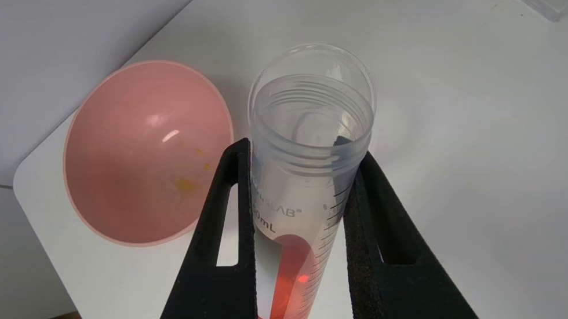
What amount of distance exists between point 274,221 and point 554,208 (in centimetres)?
27.5

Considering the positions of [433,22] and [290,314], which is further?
[433,22]

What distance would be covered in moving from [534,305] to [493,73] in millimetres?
185

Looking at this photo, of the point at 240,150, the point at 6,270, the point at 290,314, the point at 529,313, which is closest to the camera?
the point at 240,150

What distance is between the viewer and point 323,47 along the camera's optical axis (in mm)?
353

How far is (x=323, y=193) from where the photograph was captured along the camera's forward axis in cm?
10.4

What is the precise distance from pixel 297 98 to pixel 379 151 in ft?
0.732

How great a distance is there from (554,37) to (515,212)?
5.84 inches

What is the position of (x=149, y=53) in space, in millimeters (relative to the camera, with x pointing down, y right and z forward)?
(-113, -144, 393)

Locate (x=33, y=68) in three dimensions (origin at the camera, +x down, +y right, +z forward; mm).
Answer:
(-83, -227, 326)

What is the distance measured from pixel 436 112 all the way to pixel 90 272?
36.4 cm

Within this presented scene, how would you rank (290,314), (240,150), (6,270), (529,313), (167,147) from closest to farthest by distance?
(240,150) < (290,314) < (529,313) < (167,147) < (6,270)

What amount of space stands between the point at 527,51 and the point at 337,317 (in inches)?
10.64

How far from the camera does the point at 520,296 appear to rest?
28.6 cm

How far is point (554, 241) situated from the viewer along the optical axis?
288 millimetres

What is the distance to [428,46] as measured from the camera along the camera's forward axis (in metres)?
0.338

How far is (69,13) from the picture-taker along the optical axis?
311 millimetres

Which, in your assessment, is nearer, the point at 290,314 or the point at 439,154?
the point at 290,314

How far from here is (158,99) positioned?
1.108 feet

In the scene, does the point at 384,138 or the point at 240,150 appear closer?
the point at 240,150

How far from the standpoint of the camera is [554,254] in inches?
11.27

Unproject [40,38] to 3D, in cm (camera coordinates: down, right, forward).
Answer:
(-10.4, -21.0, 30.9)

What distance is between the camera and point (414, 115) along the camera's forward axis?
32.9 centimetres
